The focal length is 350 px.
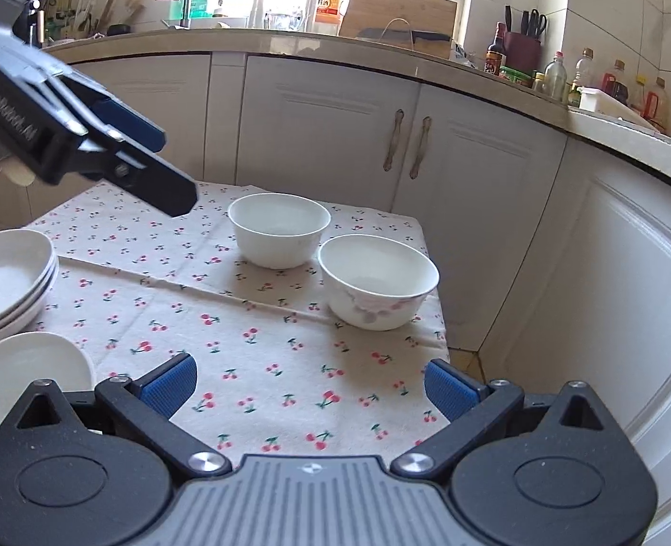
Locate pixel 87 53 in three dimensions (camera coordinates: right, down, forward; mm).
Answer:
(-614, -561, 599)

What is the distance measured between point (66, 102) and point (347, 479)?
13.1 centimetres

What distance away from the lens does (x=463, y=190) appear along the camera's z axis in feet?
2.481

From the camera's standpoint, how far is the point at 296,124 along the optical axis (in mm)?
723

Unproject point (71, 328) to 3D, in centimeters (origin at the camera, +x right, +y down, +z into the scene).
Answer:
(-22.6, 4.8, 24.1)

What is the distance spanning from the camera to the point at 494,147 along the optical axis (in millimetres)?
693

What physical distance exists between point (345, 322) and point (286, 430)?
0.124 m

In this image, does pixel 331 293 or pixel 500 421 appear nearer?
pixel 500 421

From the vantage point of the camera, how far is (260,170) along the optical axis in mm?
787

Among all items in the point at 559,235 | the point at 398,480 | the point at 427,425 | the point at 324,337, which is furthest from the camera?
the point at 559,235

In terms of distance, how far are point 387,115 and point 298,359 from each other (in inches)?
23.67

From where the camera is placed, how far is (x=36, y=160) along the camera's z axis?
70mm

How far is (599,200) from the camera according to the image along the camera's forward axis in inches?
21.12

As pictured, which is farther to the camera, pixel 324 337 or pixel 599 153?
pixel 599 153

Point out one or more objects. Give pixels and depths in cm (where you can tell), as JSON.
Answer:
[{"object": "plain bowl", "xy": [278, 229]}, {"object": "cherry-print tablecloth", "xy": [253, 331], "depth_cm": 28.7}, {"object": "wide shallow bowl", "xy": [14, 379]}]

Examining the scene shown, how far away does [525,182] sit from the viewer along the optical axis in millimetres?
724

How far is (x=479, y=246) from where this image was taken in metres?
0.821

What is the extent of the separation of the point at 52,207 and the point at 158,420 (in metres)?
1.236
